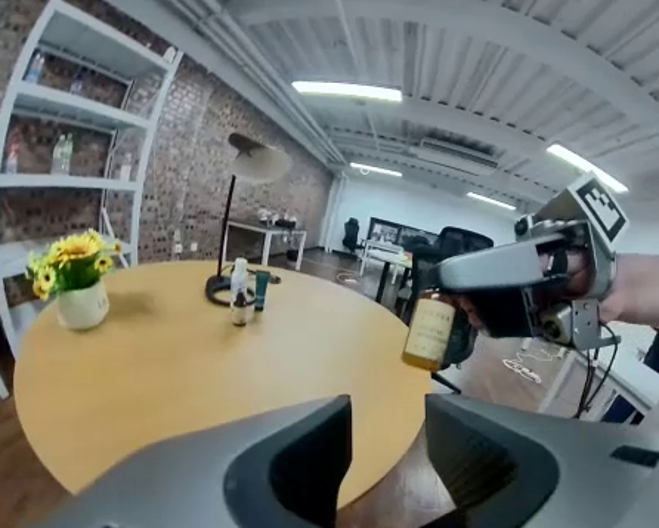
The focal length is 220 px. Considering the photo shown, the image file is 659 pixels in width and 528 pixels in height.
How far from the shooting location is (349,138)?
4.539 meters

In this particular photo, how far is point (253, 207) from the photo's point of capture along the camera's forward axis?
371.0 centimetres

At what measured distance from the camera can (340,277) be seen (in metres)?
4.290

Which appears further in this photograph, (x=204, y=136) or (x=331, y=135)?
(x=331, y=135)

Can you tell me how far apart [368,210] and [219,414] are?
218.61 inches

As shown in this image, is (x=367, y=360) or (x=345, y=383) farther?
(x=367, y=360)

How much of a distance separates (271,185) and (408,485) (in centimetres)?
432.9

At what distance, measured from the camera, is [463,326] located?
1105 mm

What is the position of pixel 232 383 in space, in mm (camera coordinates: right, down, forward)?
(-166, 190, 336)

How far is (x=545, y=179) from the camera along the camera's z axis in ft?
9.744

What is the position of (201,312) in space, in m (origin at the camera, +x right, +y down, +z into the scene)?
(-0.324, 0.116, 0.539)

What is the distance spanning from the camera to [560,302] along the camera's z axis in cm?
11.6

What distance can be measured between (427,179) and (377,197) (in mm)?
1304

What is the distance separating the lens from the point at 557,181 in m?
2.757

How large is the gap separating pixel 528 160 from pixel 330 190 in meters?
4.875

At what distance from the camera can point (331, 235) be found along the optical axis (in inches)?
231.55

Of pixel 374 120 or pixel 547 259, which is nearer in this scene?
pixel 547 259

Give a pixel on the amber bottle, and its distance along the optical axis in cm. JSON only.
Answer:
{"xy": [429, 330], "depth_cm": 13.2}
